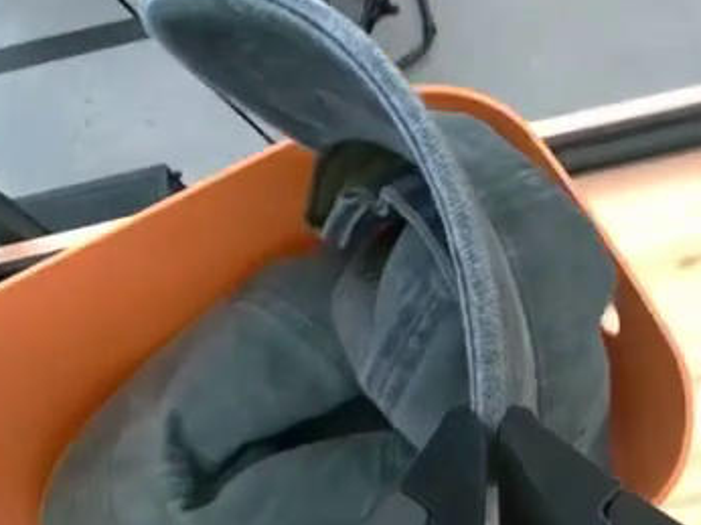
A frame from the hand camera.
In this wrist-cam shot, should you move up or down to point straight at the grey hat at pixel (238, 457)? Answer: down
What forward distance along the gripper's axis separates the fingertips from the grey hat at pixel (238, 457)? Use centimeters. Leave out the unit. Answer: 14.3
